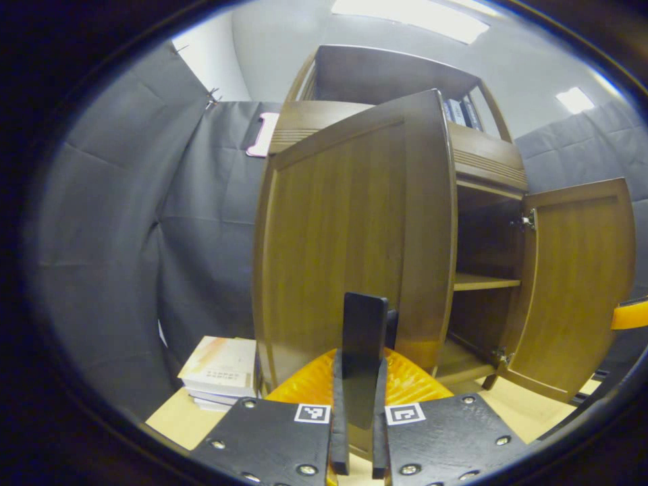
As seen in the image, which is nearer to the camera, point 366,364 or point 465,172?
point 366,364

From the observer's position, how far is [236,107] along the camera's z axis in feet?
3.153

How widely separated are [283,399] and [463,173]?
476 millimetres

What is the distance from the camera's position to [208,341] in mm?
578

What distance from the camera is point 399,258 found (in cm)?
15.0

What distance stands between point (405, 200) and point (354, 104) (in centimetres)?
36.3

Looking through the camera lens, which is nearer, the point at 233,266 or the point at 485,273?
the point at 485,273

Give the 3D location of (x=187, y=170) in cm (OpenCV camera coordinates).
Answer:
(-67.8, -39.3, 84.2)

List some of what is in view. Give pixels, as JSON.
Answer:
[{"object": "small dark knob", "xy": [391, 318]}]

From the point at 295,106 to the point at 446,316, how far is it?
0.471m

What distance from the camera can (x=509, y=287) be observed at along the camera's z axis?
40.0 cm

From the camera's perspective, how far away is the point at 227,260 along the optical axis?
2.838 ft

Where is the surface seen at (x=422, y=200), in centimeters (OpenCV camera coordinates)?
(6.9, -3.5, 13.8)

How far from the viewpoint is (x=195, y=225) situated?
0.835 meters

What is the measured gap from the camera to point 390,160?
0.526 ft

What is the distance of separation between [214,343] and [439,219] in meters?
0.746

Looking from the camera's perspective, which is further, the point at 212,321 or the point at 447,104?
the point at 212,321

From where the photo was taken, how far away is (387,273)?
15.6cm
